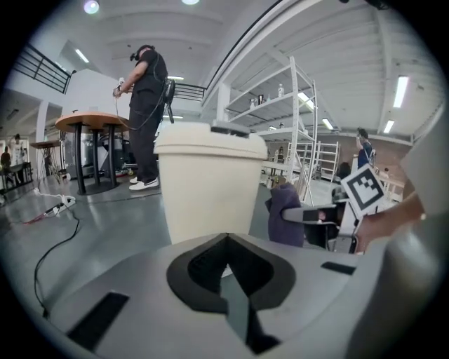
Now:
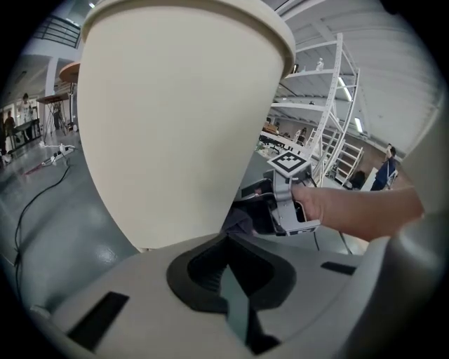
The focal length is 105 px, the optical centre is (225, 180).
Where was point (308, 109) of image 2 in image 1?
[279, 132]
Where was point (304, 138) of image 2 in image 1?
[282, 156]
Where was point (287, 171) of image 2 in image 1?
moved
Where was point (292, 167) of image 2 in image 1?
moved
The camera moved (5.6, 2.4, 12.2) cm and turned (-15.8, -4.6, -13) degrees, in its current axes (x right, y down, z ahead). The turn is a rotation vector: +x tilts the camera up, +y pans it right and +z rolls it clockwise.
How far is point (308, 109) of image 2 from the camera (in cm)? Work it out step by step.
In image 1: (279, 132)
Lens distortion: too large to triangulate
Estimated depth ≈ 74.4 cm
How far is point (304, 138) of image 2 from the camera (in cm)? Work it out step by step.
In image 1: (282, 156)
Lens distortion: too large to triangulate
Estimated depth ≈ 124.7 cm
